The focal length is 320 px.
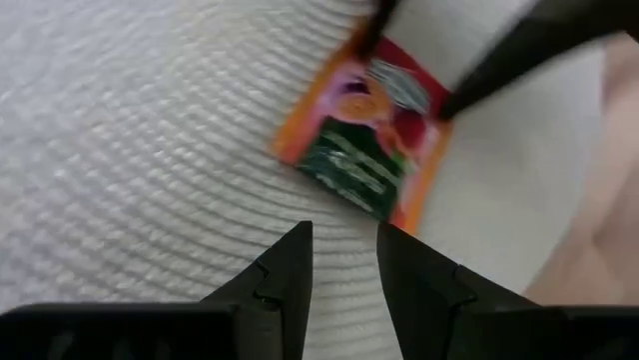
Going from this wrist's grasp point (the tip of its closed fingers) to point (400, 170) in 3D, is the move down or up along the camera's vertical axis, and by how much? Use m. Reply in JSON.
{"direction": "up", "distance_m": 0.024}

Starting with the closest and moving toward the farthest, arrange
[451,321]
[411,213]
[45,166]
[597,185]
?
[451,321]
[45,166]
[411,213]
[597,185]

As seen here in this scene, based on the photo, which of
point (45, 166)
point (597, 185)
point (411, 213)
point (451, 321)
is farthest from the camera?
point (597, 185)

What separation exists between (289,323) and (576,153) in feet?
0.696

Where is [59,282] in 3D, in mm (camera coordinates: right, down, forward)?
(-78, 30, 95)

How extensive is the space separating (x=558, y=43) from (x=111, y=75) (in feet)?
0.540

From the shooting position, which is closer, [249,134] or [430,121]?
[249,134]

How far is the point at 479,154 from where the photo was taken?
163 millimetres

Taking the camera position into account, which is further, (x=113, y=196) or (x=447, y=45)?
(x=447, y=45)

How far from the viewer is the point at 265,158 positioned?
0.122 m

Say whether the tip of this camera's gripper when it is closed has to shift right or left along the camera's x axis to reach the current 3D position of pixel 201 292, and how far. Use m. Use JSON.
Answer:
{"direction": "left", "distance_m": 0.051}

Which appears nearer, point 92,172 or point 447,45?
point 92,172

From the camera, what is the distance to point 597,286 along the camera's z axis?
0.192 meters

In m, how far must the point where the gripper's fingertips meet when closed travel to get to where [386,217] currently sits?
0.030

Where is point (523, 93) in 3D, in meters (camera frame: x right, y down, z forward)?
(0.113, -0.050, 0.179)

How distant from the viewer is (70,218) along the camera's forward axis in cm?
9.7

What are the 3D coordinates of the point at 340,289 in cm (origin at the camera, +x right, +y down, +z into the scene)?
(0.8, 4.2, 12.8)

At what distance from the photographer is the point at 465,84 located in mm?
148

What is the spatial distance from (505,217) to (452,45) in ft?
0.300

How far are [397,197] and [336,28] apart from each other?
76 millimetres

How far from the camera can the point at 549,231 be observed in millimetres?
179

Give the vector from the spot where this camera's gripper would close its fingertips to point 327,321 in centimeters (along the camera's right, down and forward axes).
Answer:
(-0.8, 3.5, 1.6)

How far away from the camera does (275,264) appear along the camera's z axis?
0.072 meters

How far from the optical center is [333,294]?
127mm

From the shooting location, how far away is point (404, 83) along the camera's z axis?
5.72 inches

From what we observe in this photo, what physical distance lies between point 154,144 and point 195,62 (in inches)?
1.30

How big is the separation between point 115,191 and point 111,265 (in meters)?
0.023
